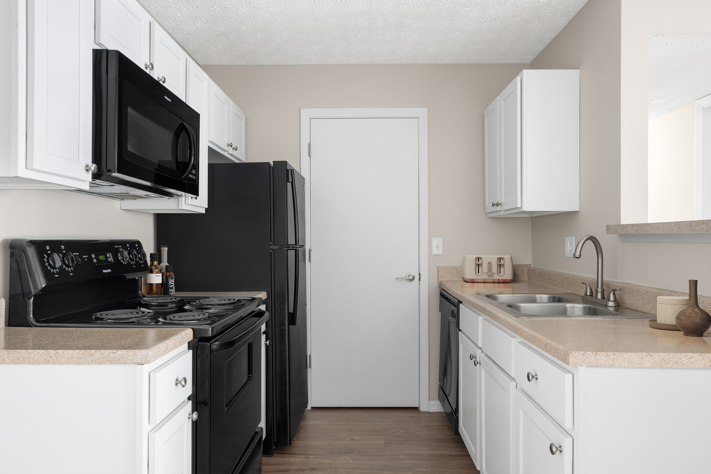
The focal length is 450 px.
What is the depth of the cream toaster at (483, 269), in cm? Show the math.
Edges: (461, 269), (513, 268)
Actual size ~ 35.5 cm
Size in pixels = sqrt((513 - 461)**2 + (269 - 268)**2) = 52 px
Depth = focal length * actual size / size in pixels = 450 * 35.5 / 52 = 307.2 cm
